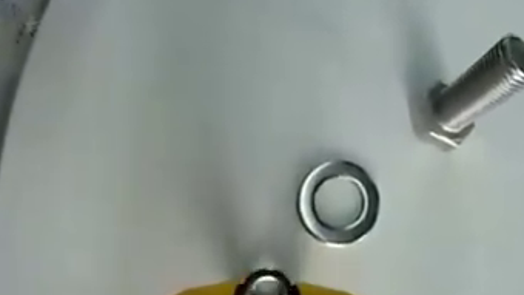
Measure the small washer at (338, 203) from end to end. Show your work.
Physical size ~ 3.5 cm
Edges: (338, 161), (338, 244)
Apparent size = 244 - 161 = 83 px
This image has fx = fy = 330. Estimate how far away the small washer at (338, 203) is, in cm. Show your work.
Depth = focal length * physical size / apparent size = 330 * 3.5 / 83 = 13.9 cm
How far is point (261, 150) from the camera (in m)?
0.14
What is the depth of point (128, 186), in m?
0.13
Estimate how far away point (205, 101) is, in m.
0.14
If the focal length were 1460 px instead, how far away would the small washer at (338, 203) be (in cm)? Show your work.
Depth = focal length * physical size / apparent size = 1460 * 3.5 / 83 = 61.6 cm
